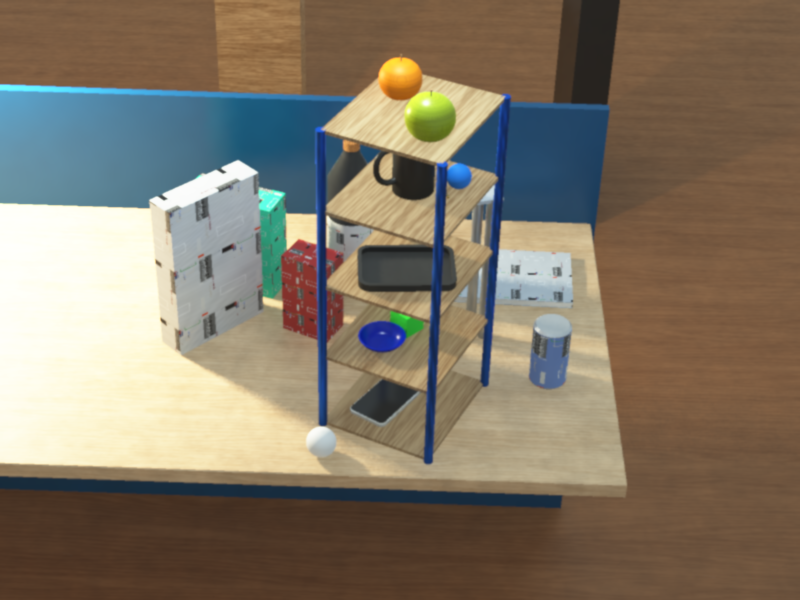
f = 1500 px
The box at x=305, y=290 and the tray at x=402, y=268 are 1 foot apart.
The estimated depth of the bowl at x=382, y=336 from the camera is 8 feet.
The photo places the tray at x=402, y=268 at a depth of 8 feet.
The point at x=565, y=322 sits 8 feet from the camera.
Between the point at x=327, y=133 and the ball at x=321, y=442, the distance is 2 feet.
Between the point at x=458, y=231 and the bowl at x=382, y=336, the distance is 2 feet.
